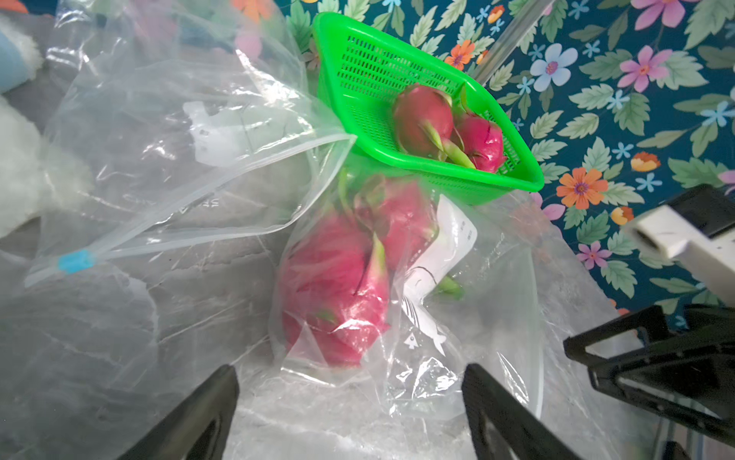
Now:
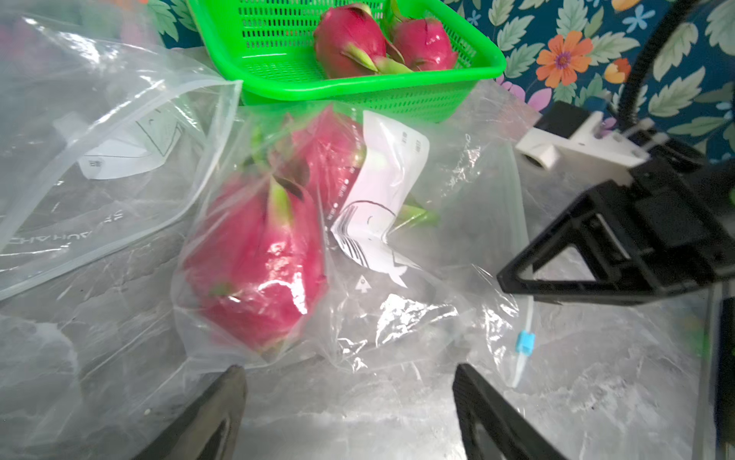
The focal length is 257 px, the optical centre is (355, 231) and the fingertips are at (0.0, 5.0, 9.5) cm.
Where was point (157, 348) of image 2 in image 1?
[223, 334]
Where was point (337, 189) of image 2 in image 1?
[409, 253]
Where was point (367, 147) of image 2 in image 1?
[439, 227]
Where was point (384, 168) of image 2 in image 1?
[444, 245]
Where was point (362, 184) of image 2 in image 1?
[427, 254]
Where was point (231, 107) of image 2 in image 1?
[342, 154]
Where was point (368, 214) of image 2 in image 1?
[419, 277]
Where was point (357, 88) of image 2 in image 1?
[435, 170]
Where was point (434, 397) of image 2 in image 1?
[434, 452]
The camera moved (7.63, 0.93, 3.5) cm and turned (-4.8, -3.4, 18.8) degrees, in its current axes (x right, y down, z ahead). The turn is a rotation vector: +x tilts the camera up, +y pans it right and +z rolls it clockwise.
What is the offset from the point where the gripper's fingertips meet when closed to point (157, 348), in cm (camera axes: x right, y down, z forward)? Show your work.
Same point in image 1: (223, 334)
Lens distortion: small
Corrected for the turn = (223, 334) rotated by (4.8, 3.4, -18.8) degrees = (280, 340)
Parallax in x = 280 - 157 = 123 px
Pixels from centre = 280 - 355 = -75 px
Depth = (focal length * move right - pixels from centre * move ahead) / parallax = (257 * 7.63 - (-75) * 3.5) / 123 = (1960.91 - (-262.5)) / 123 = 2223.41 / 123 = 18.1 cm
Right of the camera ~ -14.0 cm
Down from the camera ~ 7.7 cm
From the fingertips = (right, down, depth) - fingertips = (-14.0, 7.7, 18.1) - (0.0, 5.0, 9.5) = (-14.0, 2.7, 8.6) cm
Between the fingers? no
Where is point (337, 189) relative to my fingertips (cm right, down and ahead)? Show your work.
Same point in image 1: (409, 253)
Lens distortion: small
Corrected for the turn = (409, 253) rotated by (4.8, 3.4, -18.8) degrees = (426, 211)
Parallax in x = 426 - 337 = 89 px
Pixels from centre = 426 - 355 = 71 px
Depth = (focal length * move right - pixels from centre * move ahead) / parallax = (257 * 7.63 - 71 * 3.5) / 89 = (1960.91 - 248.5) / 89 = 1712.41 / 89 = 19.2 cm
Right of the camera ~ -1.3 cm
Down from the camera ~ -2.9 cm
From the fingertips = (right, down, depth) - fingertips = (-1.3, -2.9, 19.2) - (0.0, 5.0, 9.5) = (-1.3, -7.9, 9.7) cm
Between the fingers? no
